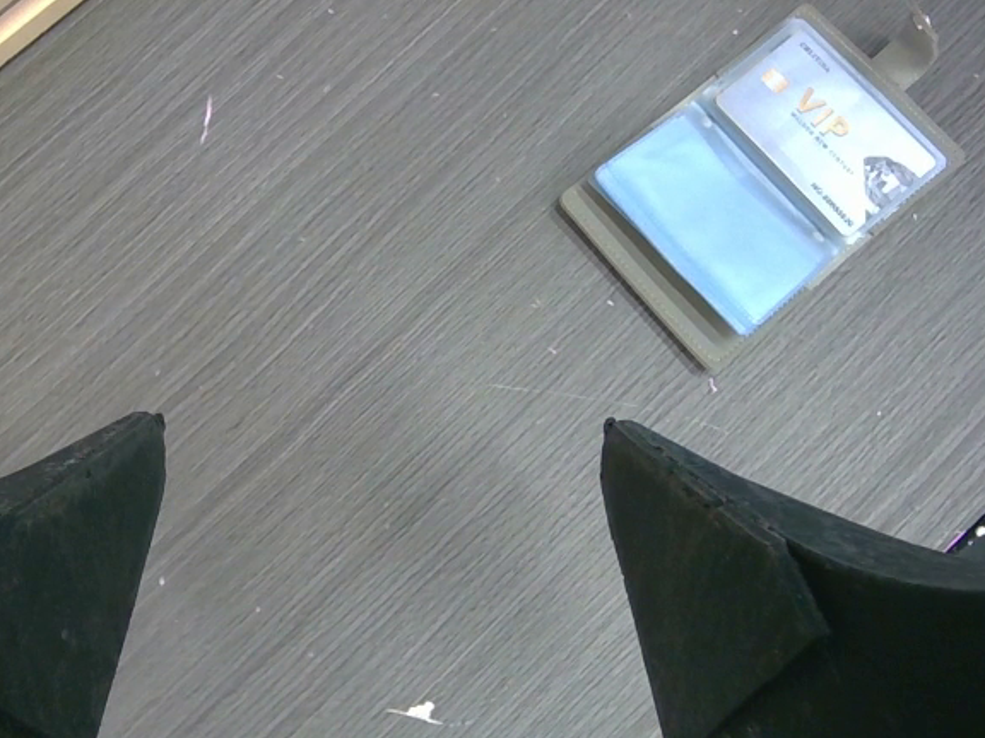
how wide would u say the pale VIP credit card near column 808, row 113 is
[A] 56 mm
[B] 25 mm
A
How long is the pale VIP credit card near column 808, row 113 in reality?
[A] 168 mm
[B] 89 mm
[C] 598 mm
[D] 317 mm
B
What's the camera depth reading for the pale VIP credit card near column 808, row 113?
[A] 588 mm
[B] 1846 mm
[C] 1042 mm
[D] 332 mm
D
